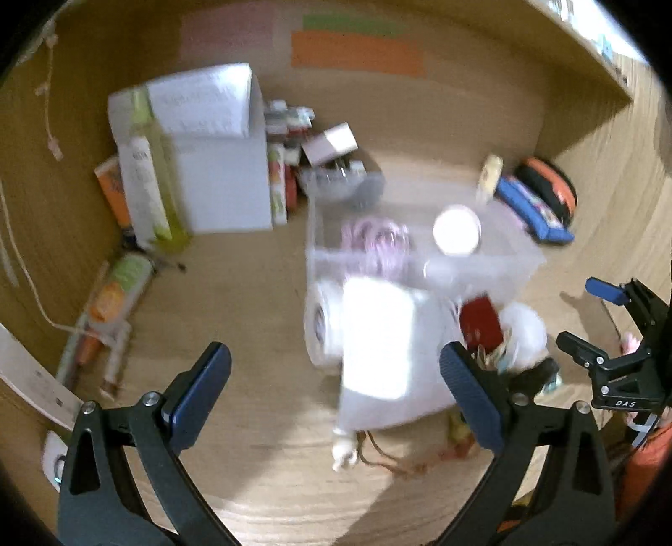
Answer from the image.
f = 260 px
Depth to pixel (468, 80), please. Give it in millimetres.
313 millimetres
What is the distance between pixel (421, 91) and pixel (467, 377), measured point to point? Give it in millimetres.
433 millimetres
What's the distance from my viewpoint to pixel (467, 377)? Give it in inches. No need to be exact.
3 inches
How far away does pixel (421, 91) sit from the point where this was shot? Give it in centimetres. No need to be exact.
33 centimetres
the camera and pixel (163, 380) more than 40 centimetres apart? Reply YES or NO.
NO
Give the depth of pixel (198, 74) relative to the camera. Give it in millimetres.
165 millimetres
